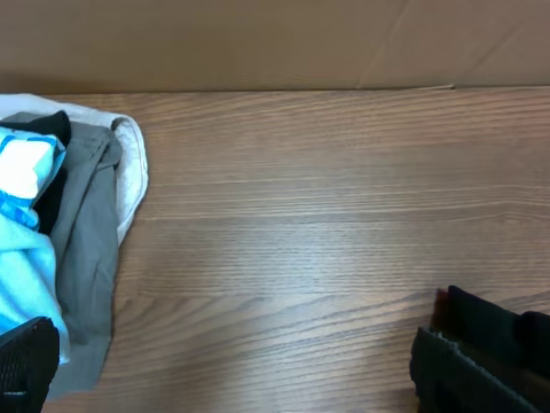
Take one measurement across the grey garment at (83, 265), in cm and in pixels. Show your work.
Physical span ~ 25.8 cm
Opposite edges: (79, 390), (88, 125)
Span in the image = sqrt((88 - 79)**2 + (390 - 125)**2) = 265 px
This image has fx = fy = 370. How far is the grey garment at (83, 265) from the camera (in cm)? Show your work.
Depth = focal length * physical span / span in the image = 370 * 25.8 / 265 = 36.0 cm
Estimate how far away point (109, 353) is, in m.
0.400
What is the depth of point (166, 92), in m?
0.476
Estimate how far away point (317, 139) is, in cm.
46.3
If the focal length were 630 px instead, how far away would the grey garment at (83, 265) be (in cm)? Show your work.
Depth = focal length * physical span / span in the image = 630 * 25.8 / 265 = 61.3 cm
